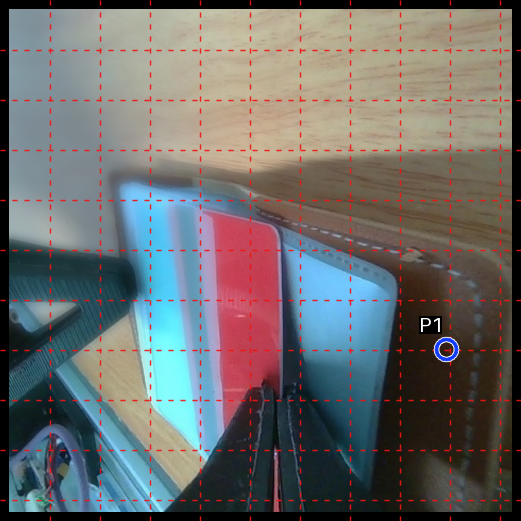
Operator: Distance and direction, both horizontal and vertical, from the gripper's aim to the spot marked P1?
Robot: 29mm right, then 27mm up.
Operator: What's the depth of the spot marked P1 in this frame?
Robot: 71mm.
